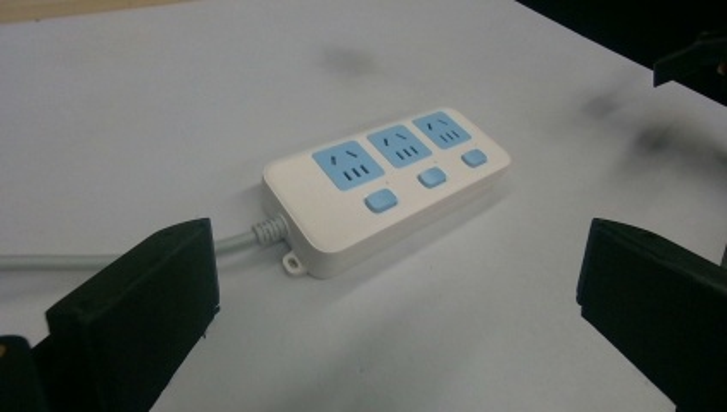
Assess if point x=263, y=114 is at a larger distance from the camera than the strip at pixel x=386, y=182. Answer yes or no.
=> Yes
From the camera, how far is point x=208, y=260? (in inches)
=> 3.2 in
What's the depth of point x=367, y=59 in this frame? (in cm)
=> 37.0 cm
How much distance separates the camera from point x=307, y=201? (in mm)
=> 204 mm
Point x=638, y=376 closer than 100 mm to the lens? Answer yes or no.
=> No
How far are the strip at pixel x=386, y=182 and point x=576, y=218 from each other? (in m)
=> 0.162 m
